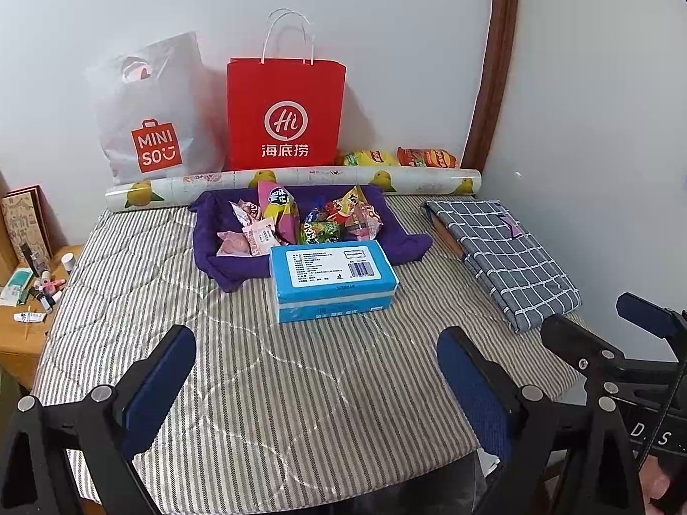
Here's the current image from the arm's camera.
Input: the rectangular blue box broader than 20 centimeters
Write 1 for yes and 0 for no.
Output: 0
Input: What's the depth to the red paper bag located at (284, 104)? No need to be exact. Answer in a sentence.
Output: I'd estimate 54 centimeters.
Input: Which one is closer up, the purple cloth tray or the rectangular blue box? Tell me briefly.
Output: The rectangular blue box, it seems.
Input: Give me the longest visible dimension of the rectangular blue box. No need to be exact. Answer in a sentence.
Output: I'd say 16 centimeters.
